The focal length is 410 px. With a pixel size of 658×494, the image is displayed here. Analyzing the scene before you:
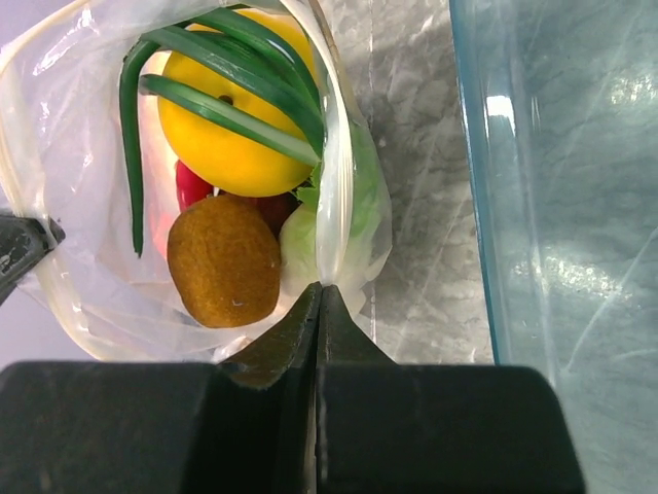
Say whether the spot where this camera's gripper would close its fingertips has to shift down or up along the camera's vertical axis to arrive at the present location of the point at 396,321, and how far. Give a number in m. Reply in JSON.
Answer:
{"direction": "down", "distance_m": 0.030}

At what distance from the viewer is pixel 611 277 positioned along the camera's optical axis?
0.154 meters

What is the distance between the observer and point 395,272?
249mm

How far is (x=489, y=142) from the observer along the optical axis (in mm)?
184

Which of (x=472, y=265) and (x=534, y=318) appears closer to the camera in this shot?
(x=534, y=318)

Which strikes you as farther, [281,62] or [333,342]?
[281,62]

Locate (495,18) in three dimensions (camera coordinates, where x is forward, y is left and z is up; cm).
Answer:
(17.2, -6.8, 9.8)

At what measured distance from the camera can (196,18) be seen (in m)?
0.149

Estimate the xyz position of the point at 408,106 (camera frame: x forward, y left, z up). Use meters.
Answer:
(0.218, -0.039, 0.075)

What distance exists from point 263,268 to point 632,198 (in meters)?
0.164

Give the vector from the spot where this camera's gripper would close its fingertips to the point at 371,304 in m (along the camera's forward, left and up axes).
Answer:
(0.123, -0.029, -0.021)

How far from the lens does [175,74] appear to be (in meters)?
0.159

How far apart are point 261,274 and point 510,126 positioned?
13.9cm

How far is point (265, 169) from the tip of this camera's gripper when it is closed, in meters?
0.063

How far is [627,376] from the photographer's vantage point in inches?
6.11

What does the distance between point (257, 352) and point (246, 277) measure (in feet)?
0.419

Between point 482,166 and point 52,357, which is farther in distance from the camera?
point 52,357

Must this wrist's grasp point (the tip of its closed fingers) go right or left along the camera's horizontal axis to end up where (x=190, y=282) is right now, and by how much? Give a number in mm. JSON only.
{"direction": "left", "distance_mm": 69}

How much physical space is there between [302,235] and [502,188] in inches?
3.93

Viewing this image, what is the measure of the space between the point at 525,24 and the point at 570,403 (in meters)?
0.162

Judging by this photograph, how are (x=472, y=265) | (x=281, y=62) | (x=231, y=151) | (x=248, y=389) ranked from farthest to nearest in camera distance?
(x=472, y=265) > (x=231, y=151) > (x=281, y=62) > (x=248, y=389)

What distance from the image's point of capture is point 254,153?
170 millimetres

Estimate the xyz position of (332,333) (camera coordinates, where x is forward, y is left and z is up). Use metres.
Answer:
(0.095, 0.001, -0.021)

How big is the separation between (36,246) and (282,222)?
0.118 m

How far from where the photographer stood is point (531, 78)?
165mm

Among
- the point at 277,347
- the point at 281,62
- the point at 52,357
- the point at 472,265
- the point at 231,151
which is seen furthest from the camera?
the point at 52,357

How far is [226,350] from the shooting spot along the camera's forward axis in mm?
217
